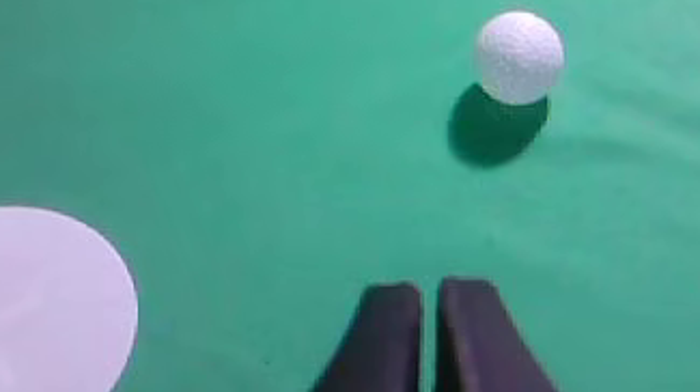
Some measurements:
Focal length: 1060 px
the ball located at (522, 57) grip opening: 36 mm.
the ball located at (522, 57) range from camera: 439 mm.
